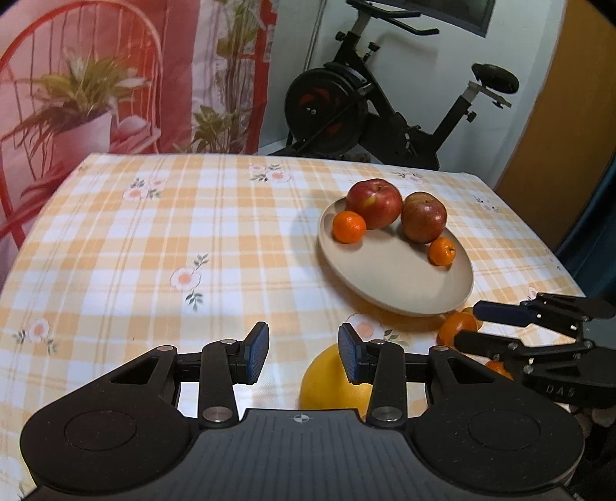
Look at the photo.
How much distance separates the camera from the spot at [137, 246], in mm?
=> Around 280 mm.
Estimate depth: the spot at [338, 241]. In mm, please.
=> 328 mm, roughly.
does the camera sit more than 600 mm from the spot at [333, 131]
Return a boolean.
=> true
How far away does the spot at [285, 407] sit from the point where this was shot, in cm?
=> Approximately 19.7 cm.
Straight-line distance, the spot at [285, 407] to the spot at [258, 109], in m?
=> 0.992 m or so.
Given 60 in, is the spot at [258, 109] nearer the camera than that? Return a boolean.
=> true
